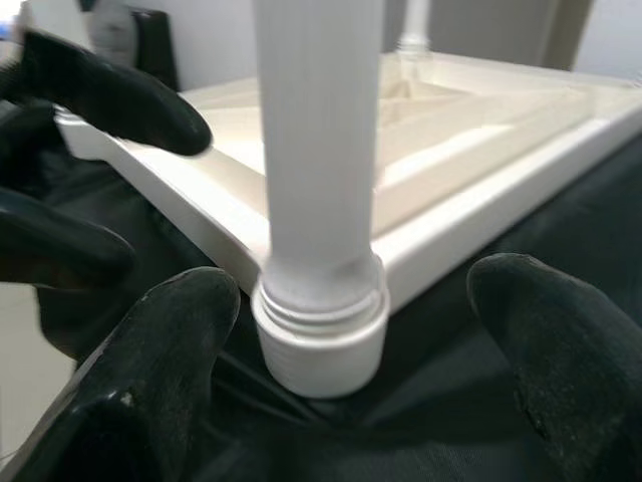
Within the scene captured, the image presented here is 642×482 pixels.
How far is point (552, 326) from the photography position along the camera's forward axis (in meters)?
0.072

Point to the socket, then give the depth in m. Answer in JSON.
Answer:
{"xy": [321, 345], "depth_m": 0.132}

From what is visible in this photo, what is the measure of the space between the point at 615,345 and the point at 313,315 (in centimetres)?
8.3

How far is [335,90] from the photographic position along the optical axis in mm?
96

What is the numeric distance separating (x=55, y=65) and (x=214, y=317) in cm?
13.1

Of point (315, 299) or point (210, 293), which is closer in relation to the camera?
point (210, 293)

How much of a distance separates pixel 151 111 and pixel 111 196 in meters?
0.180

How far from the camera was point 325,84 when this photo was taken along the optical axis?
0.095 m

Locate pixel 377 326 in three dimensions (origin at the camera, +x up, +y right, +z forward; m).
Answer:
(-0.031, 0.019, 0.137)

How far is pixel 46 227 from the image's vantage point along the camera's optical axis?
11.0 centimetres

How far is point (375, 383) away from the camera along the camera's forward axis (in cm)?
15.6

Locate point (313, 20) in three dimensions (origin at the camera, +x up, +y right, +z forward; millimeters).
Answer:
(47, -2, 89)

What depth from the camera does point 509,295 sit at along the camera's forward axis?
86mm

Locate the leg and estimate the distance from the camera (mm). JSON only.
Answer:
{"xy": [318, 150], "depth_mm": 103}

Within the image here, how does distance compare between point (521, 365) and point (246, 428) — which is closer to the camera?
point (521, 365)

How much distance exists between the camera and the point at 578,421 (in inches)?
2.56

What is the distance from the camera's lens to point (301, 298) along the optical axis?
13.0cm

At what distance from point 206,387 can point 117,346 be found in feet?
0.074
